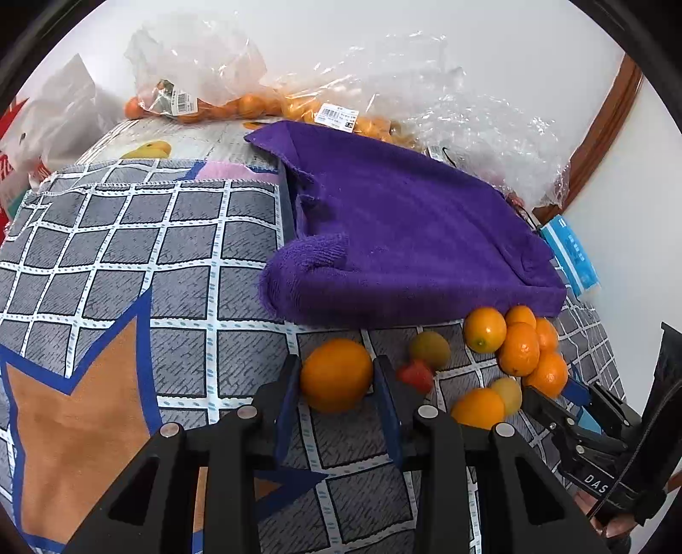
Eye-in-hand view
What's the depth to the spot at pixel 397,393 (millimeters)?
~87 millimeters
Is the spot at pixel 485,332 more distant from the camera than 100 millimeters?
yes
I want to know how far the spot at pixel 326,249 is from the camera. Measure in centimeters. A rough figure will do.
~12 centimeters
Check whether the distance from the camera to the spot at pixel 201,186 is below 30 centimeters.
yes
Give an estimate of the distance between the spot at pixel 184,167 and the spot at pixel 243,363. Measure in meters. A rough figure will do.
~0.19 meters
